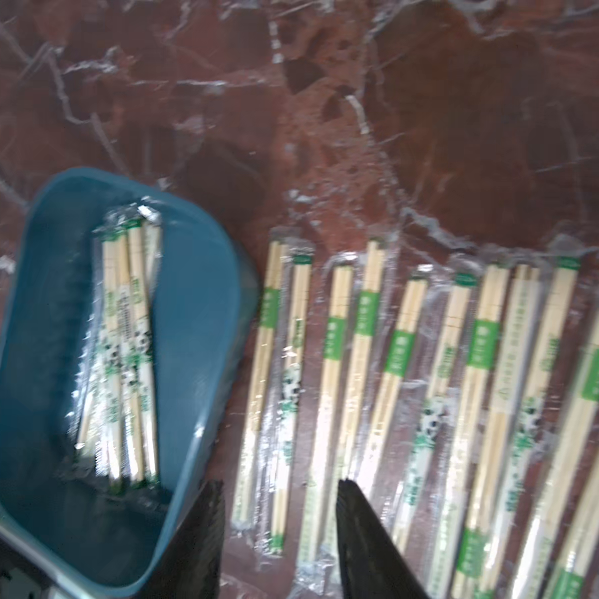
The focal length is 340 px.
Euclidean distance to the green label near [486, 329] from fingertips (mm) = 166
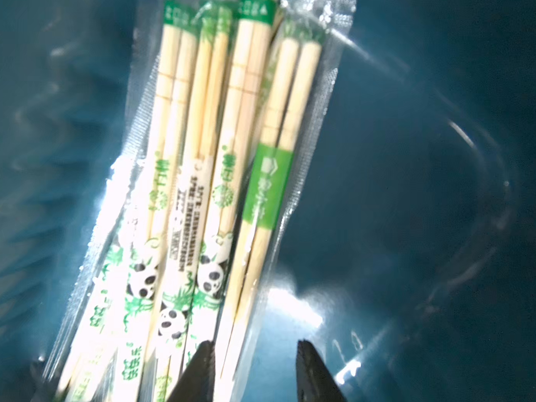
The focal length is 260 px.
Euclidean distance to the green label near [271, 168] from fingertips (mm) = 62
